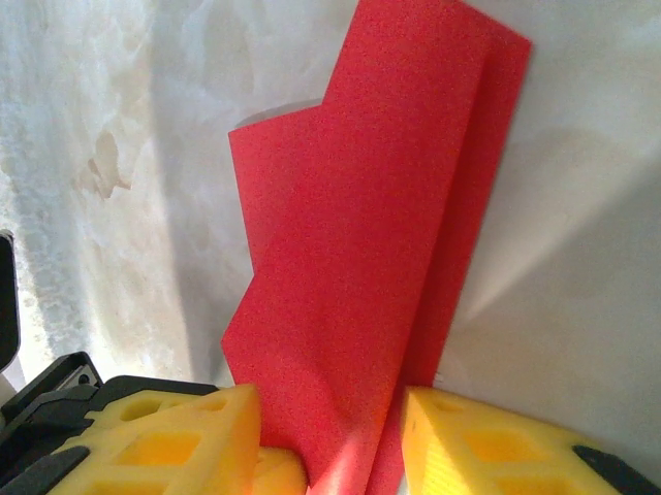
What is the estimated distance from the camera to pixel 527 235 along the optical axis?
2.60 inches

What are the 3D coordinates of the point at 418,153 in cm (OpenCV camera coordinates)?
(1.5, -1.7, 7.1)

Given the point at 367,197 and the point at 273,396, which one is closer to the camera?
the point at 367,197

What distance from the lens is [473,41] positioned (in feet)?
0.204

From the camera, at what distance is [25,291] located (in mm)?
411

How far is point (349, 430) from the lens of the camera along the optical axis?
0.097 metres

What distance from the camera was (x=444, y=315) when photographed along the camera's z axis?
0.259 ft

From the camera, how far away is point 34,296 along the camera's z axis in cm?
38.1

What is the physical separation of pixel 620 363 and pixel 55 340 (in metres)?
0.425

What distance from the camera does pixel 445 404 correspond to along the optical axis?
80mm

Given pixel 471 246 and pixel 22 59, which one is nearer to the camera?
pixel 471 246

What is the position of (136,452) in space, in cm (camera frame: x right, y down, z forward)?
(-3.2, 3.3, 6.7)

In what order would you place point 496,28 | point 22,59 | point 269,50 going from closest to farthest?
point 496,28
point 269,50
point 22,59

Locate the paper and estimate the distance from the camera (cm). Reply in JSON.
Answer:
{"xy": [363, 258], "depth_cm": 8.3}

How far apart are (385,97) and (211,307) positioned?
0.102 m

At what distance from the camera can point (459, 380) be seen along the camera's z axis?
0.268ft

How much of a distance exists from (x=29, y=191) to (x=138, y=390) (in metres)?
0.240
